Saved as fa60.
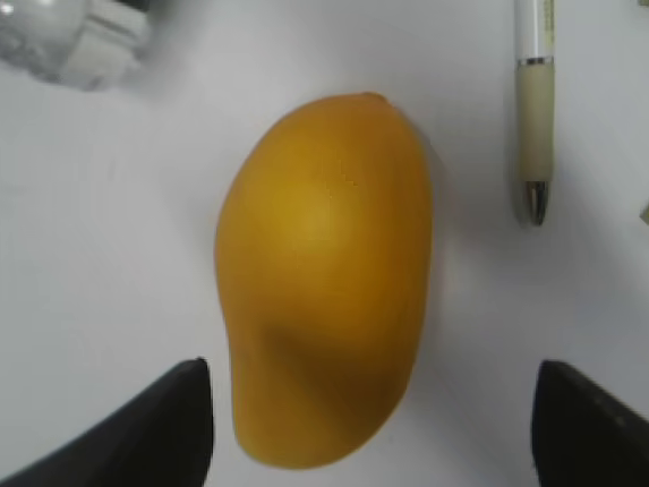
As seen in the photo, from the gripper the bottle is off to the left.
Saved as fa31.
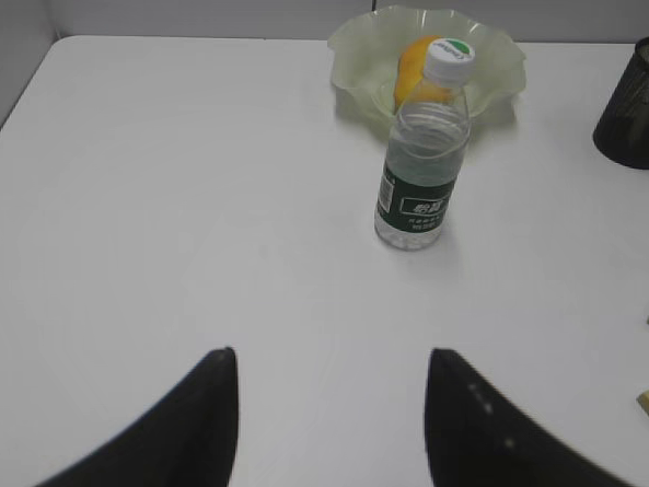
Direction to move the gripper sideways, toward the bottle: right.
